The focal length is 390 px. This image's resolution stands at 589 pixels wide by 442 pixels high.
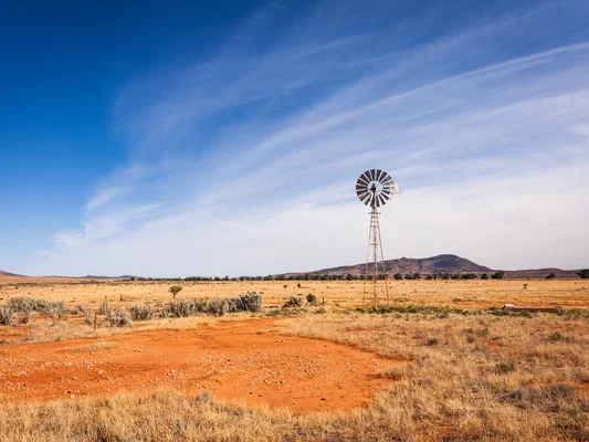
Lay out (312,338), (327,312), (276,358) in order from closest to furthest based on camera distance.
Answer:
(276,358)
(312,338)
(327,312)

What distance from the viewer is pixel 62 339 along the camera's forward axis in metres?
20.0

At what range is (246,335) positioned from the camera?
20.7 m

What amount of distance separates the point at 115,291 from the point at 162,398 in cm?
7226

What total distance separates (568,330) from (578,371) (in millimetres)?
9960

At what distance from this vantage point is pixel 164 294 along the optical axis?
62431mm

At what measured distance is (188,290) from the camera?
74.4m

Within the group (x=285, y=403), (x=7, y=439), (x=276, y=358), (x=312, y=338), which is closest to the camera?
(x=7, y=439)

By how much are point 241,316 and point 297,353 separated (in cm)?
1340

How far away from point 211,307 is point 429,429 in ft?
85.4

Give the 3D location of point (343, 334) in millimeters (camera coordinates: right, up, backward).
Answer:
(2418, -5684, -19308)

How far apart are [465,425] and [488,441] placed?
0.88 meters

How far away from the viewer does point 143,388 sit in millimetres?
10610

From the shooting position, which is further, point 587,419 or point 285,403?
point 285,403

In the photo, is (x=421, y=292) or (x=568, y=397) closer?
(x=568, y=397)

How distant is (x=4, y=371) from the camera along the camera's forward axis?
12885 millimetres

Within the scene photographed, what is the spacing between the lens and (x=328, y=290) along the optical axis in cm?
6943

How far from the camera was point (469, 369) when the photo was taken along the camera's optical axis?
38.4 feet

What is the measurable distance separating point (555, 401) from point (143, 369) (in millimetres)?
12107

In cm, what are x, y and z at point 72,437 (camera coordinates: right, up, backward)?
(-403, -393, -691)

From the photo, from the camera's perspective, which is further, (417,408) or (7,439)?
(417,408)

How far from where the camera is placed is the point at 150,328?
2292 centimetres

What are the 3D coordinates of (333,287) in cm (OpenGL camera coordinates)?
(769, -1347, -7727)
